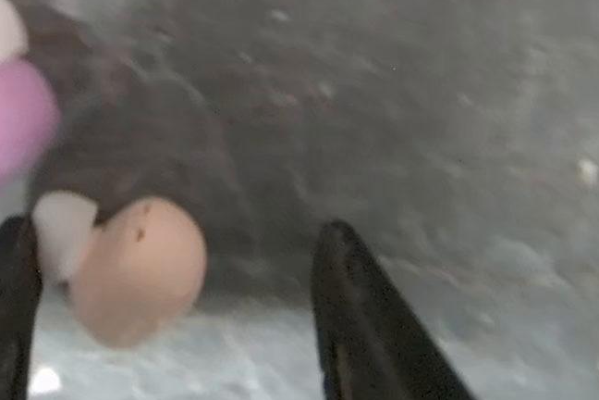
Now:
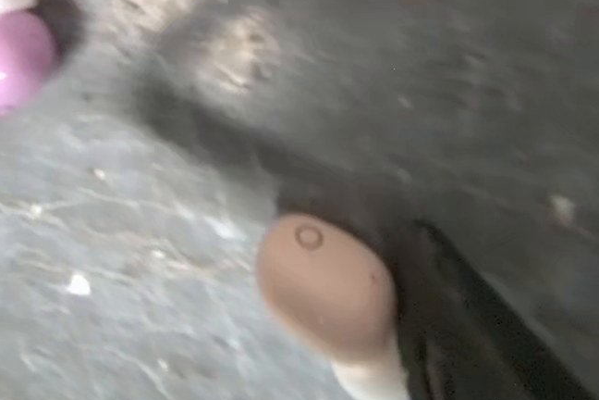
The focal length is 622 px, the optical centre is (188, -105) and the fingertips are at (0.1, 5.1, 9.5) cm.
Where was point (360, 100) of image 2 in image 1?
[422, 104]
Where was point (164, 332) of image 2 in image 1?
out of view
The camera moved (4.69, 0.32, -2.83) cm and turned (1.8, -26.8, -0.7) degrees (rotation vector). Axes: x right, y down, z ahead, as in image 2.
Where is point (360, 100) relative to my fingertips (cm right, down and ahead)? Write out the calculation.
In image 1: (422, 104)
Lens distortion: small
Corrected for the turn = (422, 104) rotated by (-1.8, 26.8, 0.7) degrees = (868, 218)
Parallax in x = 868 - 360 = 508 px
Pixels from centre = 868 - 188 = 680 px
Depth = (focal length * move right - pixels from centre * move ahead) / parallax = (622 * 4.69 - 680 * (-2.83)) / 508 = (2917.18 - (-1924.4)) / 508 = 4841.58 / 508 = 9.5 cm
Right of the camera ≈ 2.6 cm
Down from the camera ≈ 2.9 cm
Offset = (right, down, depth) - fingertips = (2.6, 2.9, 9.5) - (0.1, 5.1, 9.5) = (2.5, -2.2, 0.0) cm
Is that point where the fingertips would close? no
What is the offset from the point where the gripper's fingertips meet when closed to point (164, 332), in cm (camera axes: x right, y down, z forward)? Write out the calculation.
In image 1: out of view, so can't triangulate
Depth by eye ≈ 12.3 cm
Right of the camera ≈ -0.5 cm
Down from the camera ≈ 8.1 cm
Offset = (right, down, depth) - fingertips = (-0.5, 8.1, 12.3) - (0.1, 5.1, 9.5) = (-0.6, 3.0, 2.8) cm
Is that point where the fingertips would close? no
